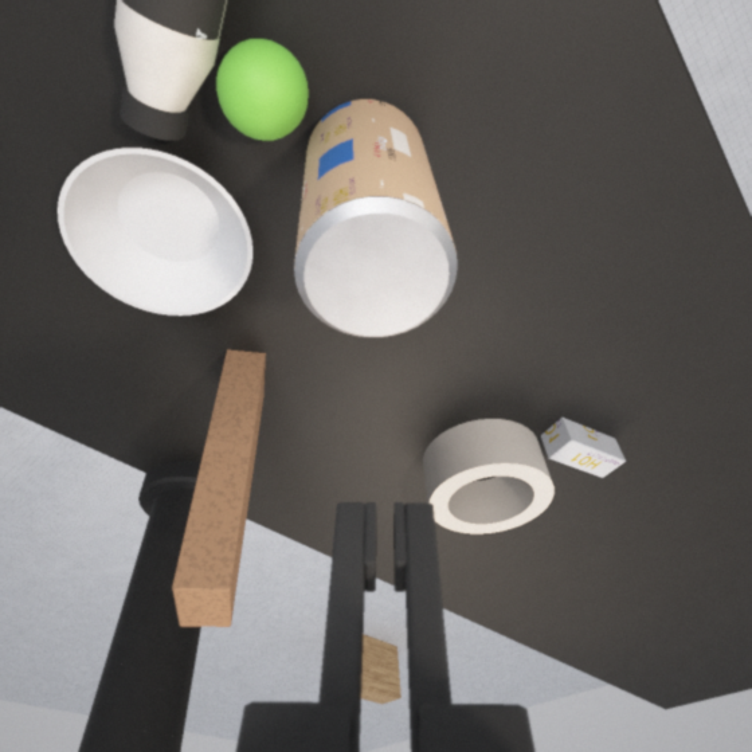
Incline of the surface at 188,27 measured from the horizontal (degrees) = 30
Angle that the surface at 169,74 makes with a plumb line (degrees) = 63
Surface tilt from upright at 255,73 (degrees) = 55
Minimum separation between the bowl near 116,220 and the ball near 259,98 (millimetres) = 28
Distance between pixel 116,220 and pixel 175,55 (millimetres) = 120
